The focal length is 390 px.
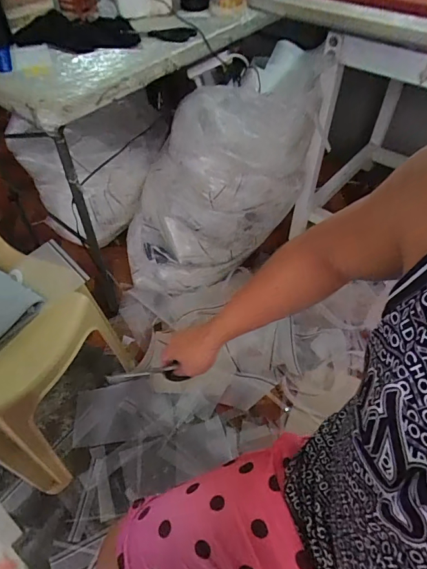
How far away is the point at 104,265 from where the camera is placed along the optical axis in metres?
1.525

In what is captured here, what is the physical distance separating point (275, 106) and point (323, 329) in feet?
2.191

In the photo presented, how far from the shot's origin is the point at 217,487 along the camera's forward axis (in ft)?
1.607

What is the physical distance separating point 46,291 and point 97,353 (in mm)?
416

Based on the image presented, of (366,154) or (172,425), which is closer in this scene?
(172,425)

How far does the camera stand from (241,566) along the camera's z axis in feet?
1.410

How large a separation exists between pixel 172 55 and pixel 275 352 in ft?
2.811

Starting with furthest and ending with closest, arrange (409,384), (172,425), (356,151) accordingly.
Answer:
(356,151), (172,425), (409,384)

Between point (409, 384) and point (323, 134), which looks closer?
point (409, 384)

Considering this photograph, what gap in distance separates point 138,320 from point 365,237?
1004mm

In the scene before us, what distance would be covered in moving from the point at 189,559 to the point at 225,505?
0.235ft

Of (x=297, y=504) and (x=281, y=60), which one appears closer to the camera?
(x=297, y=504)

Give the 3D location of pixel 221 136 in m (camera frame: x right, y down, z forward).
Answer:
(0.019, -0.367, 0.975)

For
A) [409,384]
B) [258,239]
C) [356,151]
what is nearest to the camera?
[409,384]

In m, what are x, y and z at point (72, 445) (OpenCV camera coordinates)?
(-0.397, 0.452, 1.066)

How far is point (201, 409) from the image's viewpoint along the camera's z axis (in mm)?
1128

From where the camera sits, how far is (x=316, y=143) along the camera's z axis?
1092 mm

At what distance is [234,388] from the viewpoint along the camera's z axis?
3.839 ft

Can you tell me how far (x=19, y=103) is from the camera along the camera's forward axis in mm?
772

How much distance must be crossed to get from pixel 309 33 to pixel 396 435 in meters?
1.229

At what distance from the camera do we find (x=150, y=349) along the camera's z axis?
1.189 metres

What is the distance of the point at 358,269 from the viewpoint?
39.6 cm

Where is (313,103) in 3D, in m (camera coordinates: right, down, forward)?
(0.244, -0.442, 0.963)
